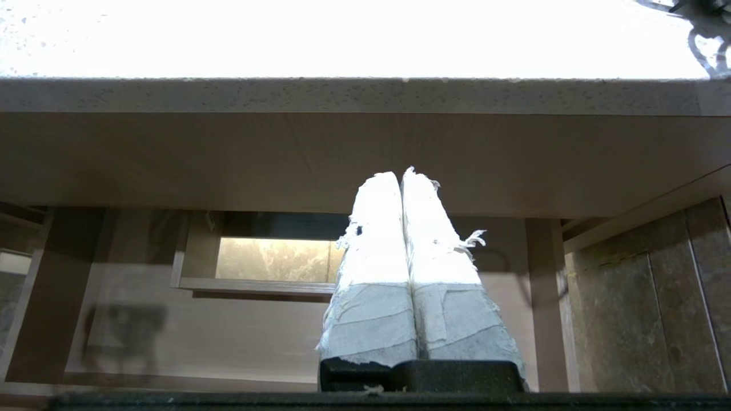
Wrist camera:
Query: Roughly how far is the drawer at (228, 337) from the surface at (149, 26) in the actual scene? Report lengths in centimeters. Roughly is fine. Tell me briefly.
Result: Around 63 cm.
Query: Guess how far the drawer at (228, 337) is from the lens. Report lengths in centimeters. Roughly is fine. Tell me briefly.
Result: Roughly 72 cm.
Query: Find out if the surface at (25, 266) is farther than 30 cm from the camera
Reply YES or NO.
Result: YES.
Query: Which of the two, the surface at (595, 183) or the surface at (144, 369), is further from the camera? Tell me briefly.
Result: The surface at (144, 369).
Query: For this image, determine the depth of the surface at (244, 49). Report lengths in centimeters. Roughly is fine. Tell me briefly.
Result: 22 cm or so.
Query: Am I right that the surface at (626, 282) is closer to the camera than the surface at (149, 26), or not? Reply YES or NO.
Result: NO.
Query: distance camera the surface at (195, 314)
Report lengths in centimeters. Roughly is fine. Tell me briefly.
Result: 74 cm, roughly.
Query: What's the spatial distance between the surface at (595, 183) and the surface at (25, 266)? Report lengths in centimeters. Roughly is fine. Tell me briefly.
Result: Just about 105 cm.
